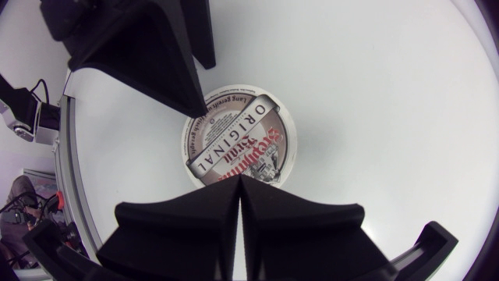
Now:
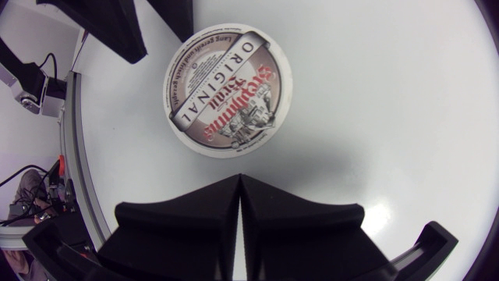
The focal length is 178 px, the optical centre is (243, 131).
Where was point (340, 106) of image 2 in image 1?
hidden
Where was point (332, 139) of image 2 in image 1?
hidden
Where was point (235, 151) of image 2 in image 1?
hidden
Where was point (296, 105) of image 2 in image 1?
hidden
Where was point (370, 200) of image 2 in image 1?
out of view
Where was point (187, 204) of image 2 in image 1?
on the gripper
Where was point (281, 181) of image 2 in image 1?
hidden
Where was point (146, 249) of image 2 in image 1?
on the gripper
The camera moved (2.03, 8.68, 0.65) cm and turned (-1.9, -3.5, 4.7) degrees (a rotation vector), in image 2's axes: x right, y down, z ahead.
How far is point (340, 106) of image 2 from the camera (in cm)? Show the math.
Same point in image 1: hidden, so can't triangulate
Estimated depth ~ 10.3 cm
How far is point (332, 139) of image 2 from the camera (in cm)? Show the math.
Same point in image 1: hidden, so can't triangulate
Estimated depth ~ 10.3 cm
